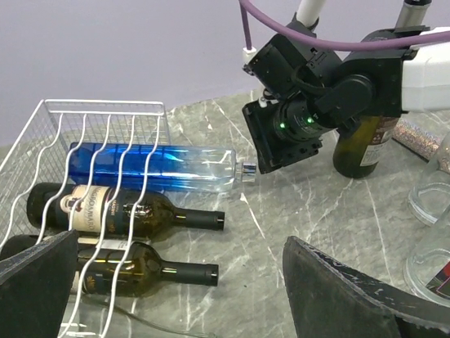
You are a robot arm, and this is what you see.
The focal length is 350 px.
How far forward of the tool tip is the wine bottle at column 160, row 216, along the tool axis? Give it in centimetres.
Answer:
22.5 cm
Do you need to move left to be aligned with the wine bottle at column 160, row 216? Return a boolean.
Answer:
true
